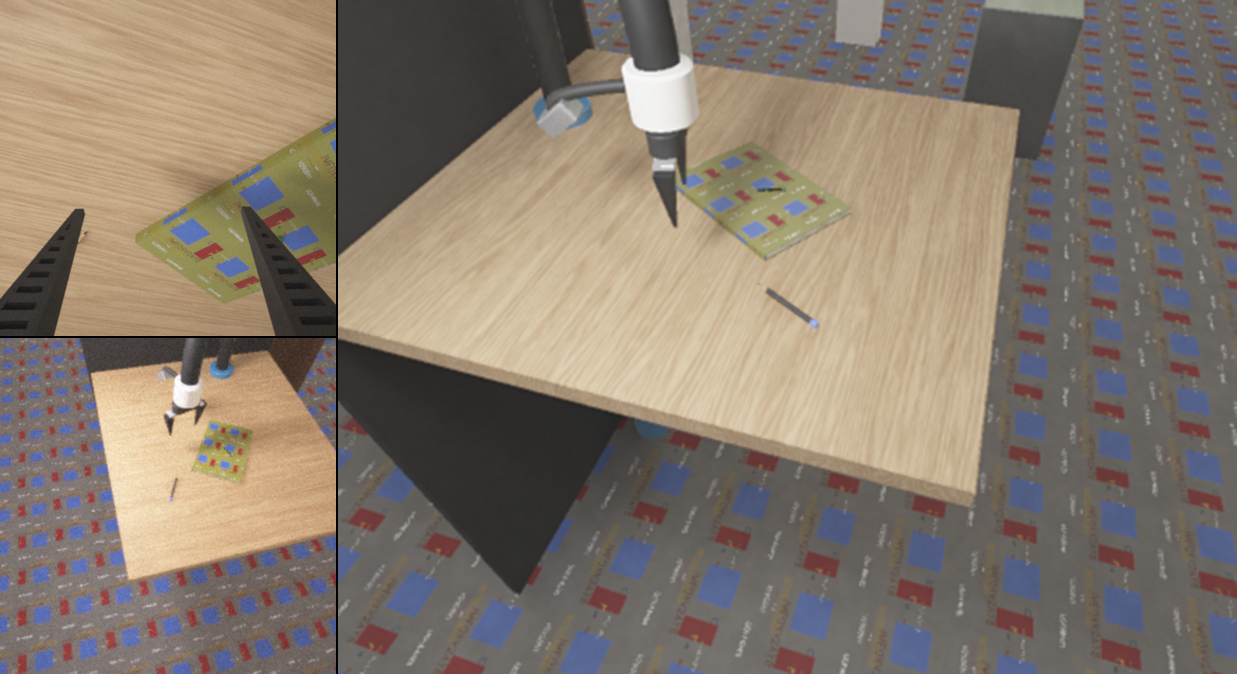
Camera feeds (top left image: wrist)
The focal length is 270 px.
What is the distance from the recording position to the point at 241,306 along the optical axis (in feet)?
1.105

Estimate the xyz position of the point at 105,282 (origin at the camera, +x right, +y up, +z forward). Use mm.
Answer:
(-71, -131, 305)

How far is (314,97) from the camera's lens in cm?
17.2

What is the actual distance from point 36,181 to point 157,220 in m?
0.108

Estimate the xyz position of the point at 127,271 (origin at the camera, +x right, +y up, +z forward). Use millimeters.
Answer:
(-45, -113, 291)

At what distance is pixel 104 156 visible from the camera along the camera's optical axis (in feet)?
0.656

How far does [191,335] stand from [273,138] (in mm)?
334

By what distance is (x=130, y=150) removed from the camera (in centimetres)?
19.7

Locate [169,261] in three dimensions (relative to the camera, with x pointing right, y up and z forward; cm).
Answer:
(0.1, -9.2, 26.3)

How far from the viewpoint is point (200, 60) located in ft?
0.520

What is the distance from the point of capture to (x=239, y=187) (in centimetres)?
20.5

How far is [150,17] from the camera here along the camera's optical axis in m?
0.145

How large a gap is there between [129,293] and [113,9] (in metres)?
0.295

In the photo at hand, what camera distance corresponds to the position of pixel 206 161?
0.203 metres

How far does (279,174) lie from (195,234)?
0.089m

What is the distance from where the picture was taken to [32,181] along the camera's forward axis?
0.215m
